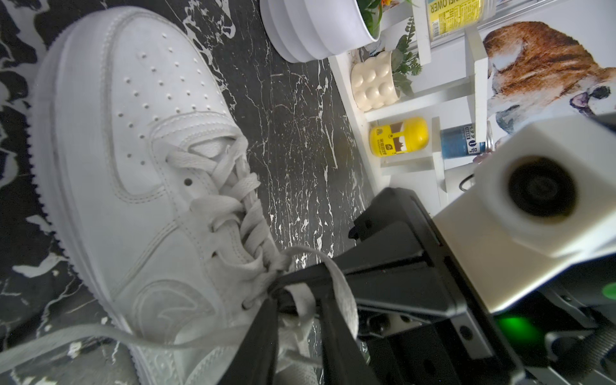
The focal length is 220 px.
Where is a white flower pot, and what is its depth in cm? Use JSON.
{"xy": [313, 29], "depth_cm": 23.8}
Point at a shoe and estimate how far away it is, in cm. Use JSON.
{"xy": [146, 182], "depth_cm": 10.6}
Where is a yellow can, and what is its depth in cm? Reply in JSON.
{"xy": [405, 137], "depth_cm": 47.8}
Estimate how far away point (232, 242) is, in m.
0.11
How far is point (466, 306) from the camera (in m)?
0.11
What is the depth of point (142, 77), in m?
0.11
